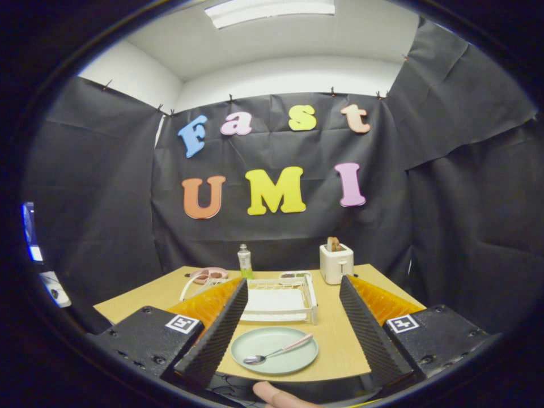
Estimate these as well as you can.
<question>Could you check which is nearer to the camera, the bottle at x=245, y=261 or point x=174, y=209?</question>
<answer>That's the bottle at x=245, y=261.</answer>
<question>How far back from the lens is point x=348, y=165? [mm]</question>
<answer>I'd estimate 1011 millimeters.</answer>
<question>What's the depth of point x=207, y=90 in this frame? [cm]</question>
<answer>About 125.2 centimeters from the camera.</answer>
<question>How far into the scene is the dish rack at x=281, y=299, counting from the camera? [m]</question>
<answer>Close to 0.578 meters.</answer>
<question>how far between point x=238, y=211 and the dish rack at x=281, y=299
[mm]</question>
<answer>It comes to 655 millimeters.</answer>
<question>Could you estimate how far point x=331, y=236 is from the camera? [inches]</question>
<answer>Somewhere near 39.1 inches.</answer>
